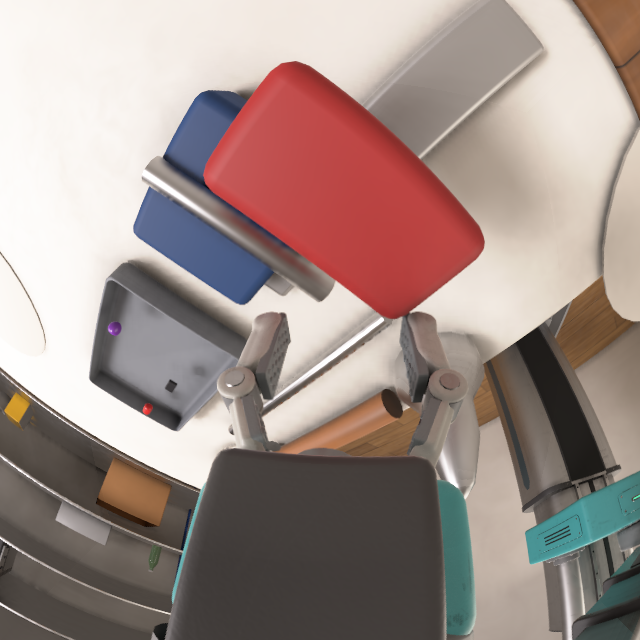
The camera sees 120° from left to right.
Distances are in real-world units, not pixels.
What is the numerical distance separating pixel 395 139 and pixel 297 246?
0.045 metres

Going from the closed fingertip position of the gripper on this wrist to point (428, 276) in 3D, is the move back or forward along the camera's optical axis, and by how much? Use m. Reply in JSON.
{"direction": "back", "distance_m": 0.022}

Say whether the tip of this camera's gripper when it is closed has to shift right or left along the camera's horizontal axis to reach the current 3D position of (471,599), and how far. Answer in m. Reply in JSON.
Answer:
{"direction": "right", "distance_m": 0.017}

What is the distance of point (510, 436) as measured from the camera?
2.494ft

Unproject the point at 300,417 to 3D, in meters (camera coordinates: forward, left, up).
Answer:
(0.375, 0.025, -0.124)

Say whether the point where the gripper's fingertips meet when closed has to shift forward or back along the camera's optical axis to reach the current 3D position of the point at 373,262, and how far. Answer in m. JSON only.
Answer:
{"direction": "back", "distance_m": 0.024}

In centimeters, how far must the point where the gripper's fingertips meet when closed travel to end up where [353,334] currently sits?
14.6

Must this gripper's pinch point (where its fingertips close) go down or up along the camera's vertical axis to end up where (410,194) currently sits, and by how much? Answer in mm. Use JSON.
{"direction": "up", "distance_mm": 44}

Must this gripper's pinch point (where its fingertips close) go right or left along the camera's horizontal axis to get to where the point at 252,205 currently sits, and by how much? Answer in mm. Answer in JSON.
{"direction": "left", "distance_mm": 30}

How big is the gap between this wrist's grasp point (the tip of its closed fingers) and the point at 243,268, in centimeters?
9.6

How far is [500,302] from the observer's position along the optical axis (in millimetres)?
240

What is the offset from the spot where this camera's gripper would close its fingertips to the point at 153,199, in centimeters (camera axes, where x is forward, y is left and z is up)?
(3.7, 11.0, 8.0)

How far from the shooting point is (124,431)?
49.4cm

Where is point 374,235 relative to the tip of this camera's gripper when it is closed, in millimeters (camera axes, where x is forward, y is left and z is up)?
(-30, -7, 33)

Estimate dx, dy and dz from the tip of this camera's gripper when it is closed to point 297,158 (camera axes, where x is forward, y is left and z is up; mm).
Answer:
(-43, 16, 52)

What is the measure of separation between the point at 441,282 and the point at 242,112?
3.27 inches

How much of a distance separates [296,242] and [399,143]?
4.4 centimetres

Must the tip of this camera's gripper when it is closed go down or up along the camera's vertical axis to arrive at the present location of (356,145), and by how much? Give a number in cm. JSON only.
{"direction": "up", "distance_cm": 5.4}

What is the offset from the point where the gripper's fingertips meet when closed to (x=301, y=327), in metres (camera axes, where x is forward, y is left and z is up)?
(0.157, 0.026, 0.001)

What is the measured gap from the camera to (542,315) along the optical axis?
24.3cm
